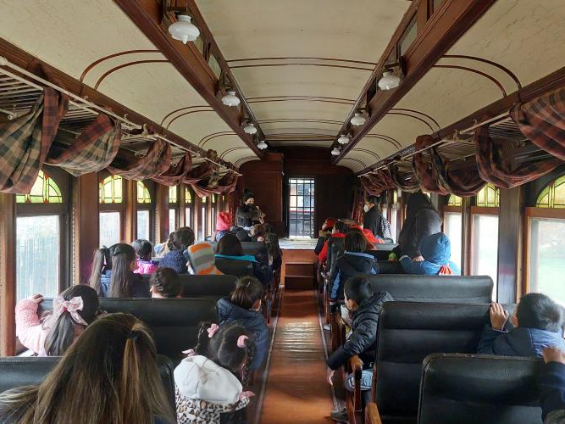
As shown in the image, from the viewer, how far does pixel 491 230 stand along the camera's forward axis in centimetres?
485

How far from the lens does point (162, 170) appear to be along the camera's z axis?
14.8ft

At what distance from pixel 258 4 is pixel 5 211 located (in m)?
2.29

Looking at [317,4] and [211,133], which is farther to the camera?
[211,133]

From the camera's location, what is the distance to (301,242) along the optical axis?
36.8 feet

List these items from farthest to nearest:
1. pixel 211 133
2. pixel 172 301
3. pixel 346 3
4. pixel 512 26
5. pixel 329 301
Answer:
pixel 211 133 → pixel 329 301 → pixel 346 3 → pixel 172 301 → pixel 512 26

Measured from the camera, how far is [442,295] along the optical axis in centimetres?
349

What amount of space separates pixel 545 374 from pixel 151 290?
263 centimetres

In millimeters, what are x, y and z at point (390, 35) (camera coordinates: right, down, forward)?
(933, -1516, 3596)

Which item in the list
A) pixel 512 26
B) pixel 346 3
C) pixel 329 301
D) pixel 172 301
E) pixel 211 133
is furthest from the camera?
pixel 211 133

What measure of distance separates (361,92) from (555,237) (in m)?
2.94

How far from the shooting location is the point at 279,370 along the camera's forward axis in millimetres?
4328

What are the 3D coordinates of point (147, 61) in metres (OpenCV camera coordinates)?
(-0.95, -1.06, 3.08)

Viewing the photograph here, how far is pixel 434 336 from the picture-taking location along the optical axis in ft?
7.91

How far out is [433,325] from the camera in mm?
2400

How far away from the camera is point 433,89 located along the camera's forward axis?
3.54 metres

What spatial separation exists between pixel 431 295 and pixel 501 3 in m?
2.28

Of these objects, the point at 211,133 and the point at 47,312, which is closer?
the point at 47,312

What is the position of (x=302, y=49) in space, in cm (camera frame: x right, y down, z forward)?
(20, -156, 410)

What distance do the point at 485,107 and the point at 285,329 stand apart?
382cm

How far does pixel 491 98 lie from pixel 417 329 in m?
1.93

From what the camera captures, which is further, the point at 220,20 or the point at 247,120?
the point at 247,120

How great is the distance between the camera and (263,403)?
11.8ft
